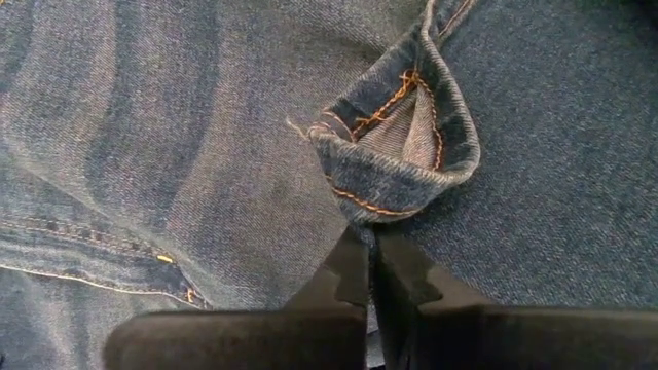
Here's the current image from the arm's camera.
### So how far away from us is the spot at 74,336 in this picture? Tell me briefly.
Close to 7.6 inches.

### What is the distance between the camera and the spot at 261,40? Tell me briefly.
Close to 5.4 inches.

### how far away is the spot at 271,158 from the camera in this shot
Answer in a sentence.
The spot at 271,158 sits about 5.4 inches away.

